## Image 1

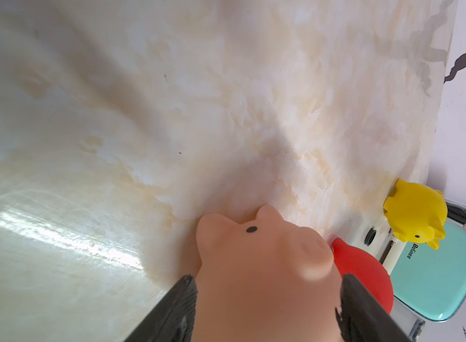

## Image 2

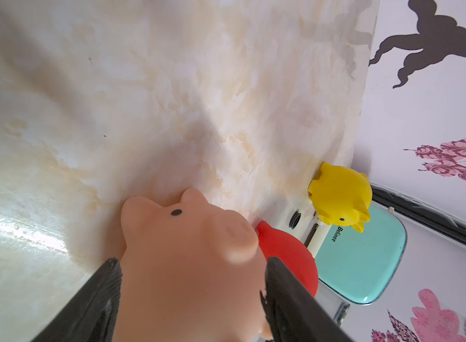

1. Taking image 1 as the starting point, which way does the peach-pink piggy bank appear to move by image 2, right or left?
left
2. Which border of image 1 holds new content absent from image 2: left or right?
left
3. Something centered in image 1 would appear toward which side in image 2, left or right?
left
